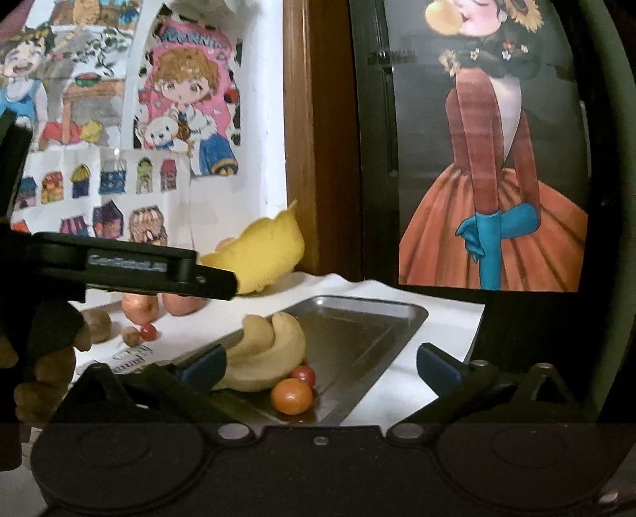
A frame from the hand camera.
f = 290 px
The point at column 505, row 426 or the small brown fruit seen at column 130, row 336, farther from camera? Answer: The small brown fruit seen at column 130, row 336
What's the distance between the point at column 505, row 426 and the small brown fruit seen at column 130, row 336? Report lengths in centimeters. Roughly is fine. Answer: 41 cm
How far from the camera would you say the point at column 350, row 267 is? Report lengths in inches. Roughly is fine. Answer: 31 in
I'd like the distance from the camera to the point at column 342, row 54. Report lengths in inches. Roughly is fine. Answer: 26 in
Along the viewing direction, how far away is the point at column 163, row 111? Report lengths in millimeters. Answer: 442 mm
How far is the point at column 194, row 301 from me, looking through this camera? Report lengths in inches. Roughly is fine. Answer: 18 in
